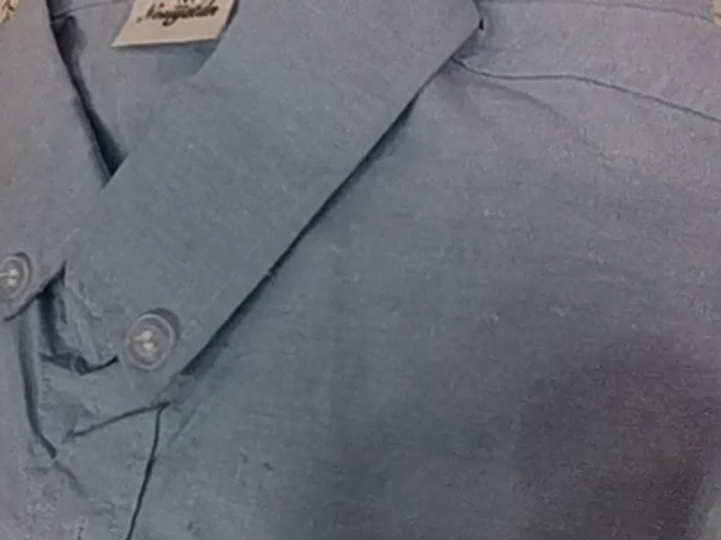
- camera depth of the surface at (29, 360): 14.2 centimetres
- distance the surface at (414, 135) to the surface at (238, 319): 5.1 centimetres
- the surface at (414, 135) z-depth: 11.8 centimetres
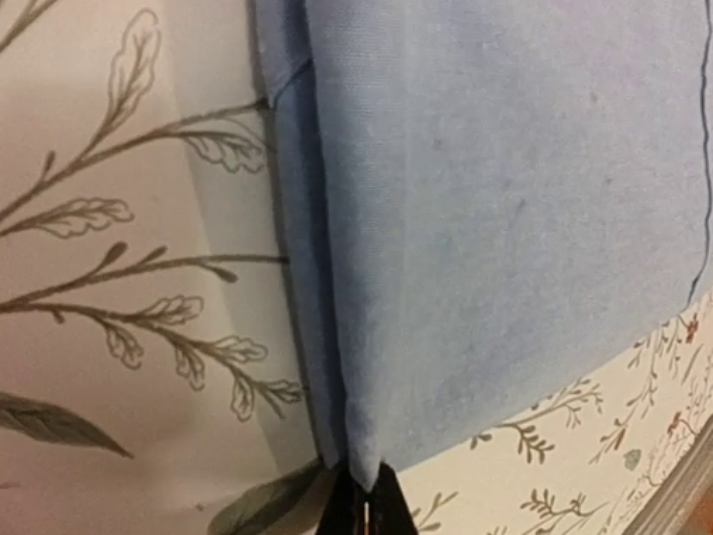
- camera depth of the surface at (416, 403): 10.1 centimetres
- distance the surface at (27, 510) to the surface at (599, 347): 15.8 centimetres
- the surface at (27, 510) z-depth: 6.2 centimetres
